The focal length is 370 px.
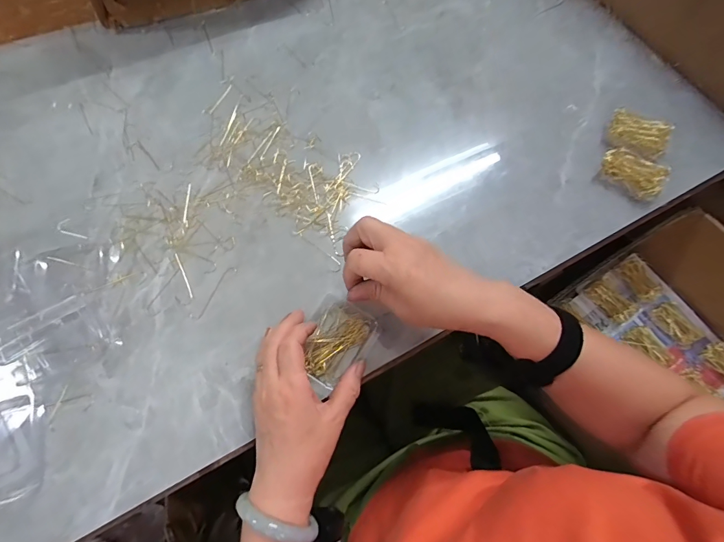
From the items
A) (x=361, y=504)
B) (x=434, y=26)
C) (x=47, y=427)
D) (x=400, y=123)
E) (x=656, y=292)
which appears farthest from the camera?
(x=656, y=292)

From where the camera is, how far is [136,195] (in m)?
0.424

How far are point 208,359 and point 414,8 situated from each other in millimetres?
583

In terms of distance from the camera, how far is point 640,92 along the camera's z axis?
0.516 m

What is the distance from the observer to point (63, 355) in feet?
1.151

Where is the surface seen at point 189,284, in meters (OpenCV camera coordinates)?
(-0.178, 0.014, 0.386)

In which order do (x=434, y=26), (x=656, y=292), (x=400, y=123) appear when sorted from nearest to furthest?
(x=400, y=123), (x=434, y=26), (x=656, y=292)

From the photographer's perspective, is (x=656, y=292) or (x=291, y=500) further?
(x=656, y=292)

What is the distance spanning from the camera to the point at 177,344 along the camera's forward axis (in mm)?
363

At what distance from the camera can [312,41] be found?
540 millimetres

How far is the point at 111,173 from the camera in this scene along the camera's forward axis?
1.426 ft

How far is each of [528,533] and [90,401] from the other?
36.7 centimetres

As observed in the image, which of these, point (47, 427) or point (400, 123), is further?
point (400, 123)

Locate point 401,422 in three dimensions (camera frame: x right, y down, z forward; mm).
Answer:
(57, 220, 544)

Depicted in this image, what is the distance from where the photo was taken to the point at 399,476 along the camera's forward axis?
0.432 metres

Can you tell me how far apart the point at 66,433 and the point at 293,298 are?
0.746 ft

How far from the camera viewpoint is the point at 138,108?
0.471 meters

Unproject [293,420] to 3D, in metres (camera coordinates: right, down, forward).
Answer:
(-0.053, 0.115, 0.288)

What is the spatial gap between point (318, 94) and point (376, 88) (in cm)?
8.1

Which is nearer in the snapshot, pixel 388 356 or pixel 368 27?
pixel 388 356

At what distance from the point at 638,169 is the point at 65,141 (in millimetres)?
691

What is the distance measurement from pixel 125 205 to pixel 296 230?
0.633 ft

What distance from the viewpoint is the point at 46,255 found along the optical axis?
1.274 feet
